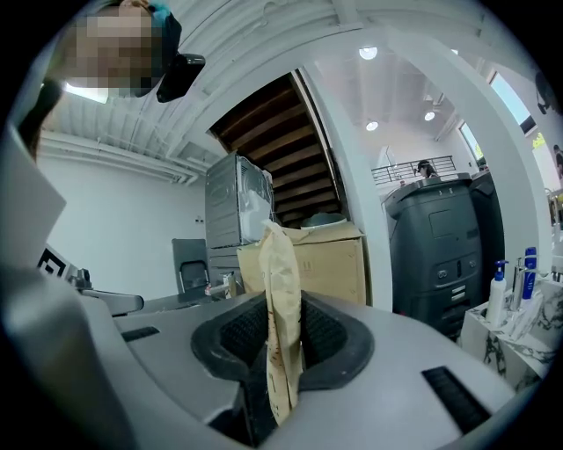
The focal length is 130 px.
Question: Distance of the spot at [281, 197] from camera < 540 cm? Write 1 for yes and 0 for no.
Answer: 1

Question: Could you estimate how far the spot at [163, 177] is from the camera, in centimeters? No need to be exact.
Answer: 191 cm

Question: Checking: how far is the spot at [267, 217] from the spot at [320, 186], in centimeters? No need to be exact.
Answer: 122 cm

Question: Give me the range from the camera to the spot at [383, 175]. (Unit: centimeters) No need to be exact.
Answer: 472 cm

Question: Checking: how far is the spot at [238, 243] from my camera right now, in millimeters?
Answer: 979 mm

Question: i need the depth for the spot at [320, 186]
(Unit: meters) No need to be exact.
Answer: 2.05 m

